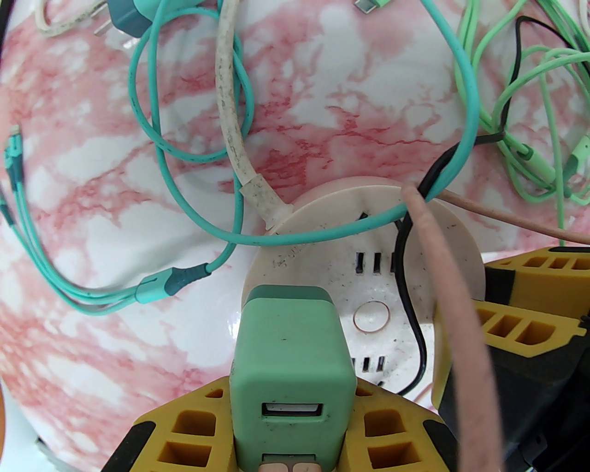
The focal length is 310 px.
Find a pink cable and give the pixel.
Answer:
(456, 322)

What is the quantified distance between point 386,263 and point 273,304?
47 mm

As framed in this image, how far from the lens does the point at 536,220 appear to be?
12.3 centimetres

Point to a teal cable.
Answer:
(322, 232)

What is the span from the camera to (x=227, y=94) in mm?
107

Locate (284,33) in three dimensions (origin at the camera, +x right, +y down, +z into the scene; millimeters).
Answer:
(-1, -87, 112)

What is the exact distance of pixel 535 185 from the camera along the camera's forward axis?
4.66 inches

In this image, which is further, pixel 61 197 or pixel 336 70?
pixel 61 197

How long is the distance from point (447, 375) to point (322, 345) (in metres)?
0.05

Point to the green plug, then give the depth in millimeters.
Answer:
(292, 364), 57 millimeters

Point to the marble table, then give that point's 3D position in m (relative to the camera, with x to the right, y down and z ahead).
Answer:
(322,91), at (0.015, -0.060, 0.118)

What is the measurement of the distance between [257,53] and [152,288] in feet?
0.37

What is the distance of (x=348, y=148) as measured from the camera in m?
0.12

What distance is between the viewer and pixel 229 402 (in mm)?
71

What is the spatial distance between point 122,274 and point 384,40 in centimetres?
17.2

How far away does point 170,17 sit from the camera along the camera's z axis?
10.5 centimetres

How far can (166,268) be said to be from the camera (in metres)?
0.15

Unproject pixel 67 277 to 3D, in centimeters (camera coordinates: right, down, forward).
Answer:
(-13.5, 2.5, 15.5)

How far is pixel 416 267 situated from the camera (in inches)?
4.14

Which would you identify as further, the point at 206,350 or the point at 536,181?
the point at 206,350

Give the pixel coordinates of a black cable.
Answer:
[405, 297]

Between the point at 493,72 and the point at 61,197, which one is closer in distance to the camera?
the point at 493,72
